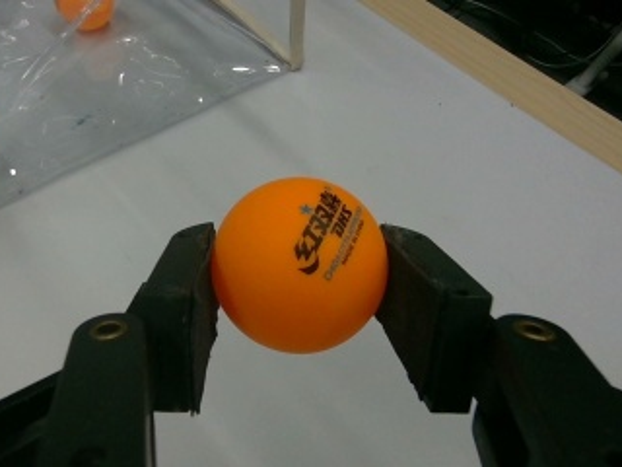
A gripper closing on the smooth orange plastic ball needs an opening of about 4 cm.
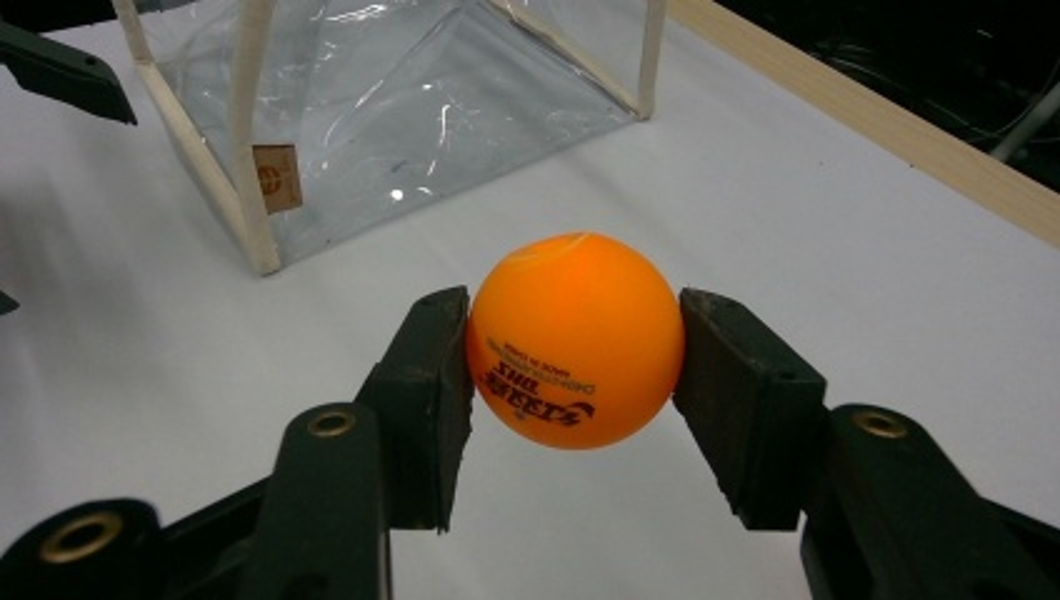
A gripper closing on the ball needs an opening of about 3 cm.
